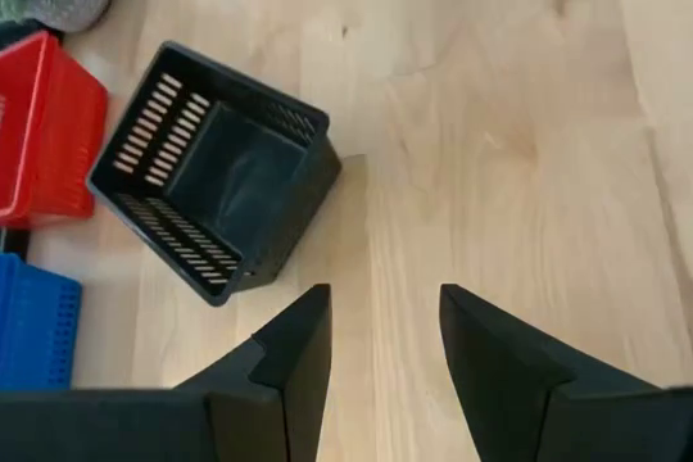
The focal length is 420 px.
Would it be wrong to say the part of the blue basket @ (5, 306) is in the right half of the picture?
Yes.

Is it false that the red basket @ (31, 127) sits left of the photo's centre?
No.

